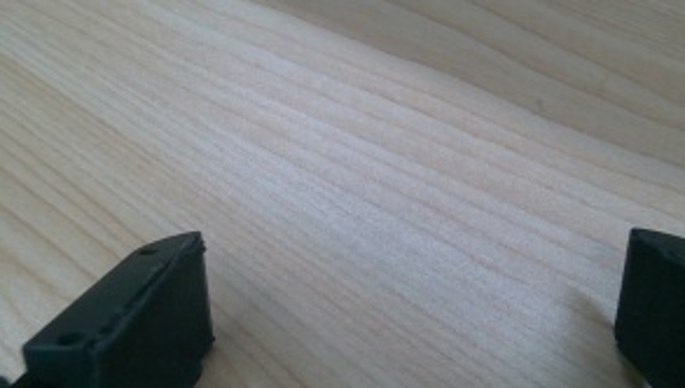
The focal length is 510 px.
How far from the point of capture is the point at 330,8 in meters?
0.151

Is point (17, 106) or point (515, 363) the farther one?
point (17, 106)

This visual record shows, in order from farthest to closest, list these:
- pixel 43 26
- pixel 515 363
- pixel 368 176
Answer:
pixel 43 26 → pixel 368 176 → pixel 515 363

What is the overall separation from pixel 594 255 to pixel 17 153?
0.137 meters

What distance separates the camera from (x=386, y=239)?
111mm

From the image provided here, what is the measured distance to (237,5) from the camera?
6.02 inches

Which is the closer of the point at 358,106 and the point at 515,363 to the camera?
the point at 515,363

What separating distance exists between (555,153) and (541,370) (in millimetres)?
53

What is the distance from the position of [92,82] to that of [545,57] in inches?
4.79

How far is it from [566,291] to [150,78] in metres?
0.116

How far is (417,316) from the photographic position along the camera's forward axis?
0.101 m

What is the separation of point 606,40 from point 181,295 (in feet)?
0.426

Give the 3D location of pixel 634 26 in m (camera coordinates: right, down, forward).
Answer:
(0.083, -0.048, 0.142)

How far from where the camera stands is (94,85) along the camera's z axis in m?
0.138

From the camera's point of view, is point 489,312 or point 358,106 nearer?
point 489,312

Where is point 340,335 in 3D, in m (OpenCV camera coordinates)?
(0.000, 0.028, 0.100)

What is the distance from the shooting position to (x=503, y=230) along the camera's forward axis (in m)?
0.110

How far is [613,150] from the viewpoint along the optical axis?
12.0 centimetres

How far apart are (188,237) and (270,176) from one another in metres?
0.040

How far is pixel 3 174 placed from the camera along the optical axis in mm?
124

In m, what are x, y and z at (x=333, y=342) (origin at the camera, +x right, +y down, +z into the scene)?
(-0.002, 0.029, 0.099)

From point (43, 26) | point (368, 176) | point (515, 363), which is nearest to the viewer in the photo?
point (515, 363)

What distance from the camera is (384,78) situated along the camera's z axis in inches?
5.34
